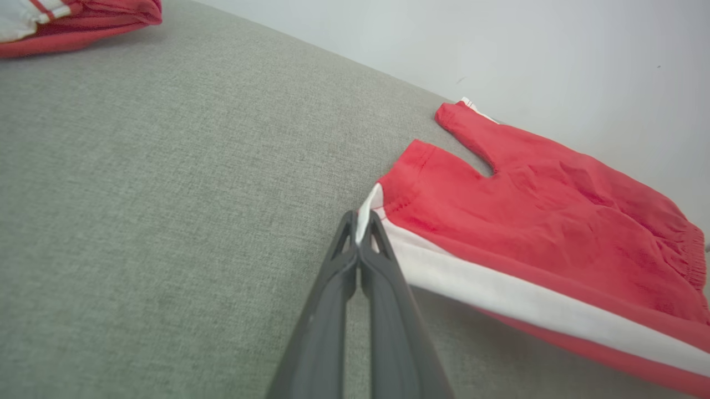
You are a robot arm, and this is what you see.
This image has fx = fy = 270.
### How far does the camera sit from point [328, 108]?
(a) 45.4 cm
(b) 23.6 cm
b

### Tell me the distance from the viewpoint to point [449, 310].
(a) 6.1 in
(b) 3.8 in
a

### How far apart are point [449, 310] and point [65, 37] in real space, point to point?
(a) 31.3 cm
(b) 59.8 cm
a

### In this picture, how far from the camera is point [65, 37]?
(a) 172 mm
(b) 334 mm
a

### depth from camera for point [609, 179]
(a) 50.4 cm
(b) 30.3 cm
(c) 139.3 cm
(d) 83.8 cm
b

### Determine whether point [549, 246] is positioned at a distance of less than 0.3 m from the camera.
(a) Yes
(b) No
a

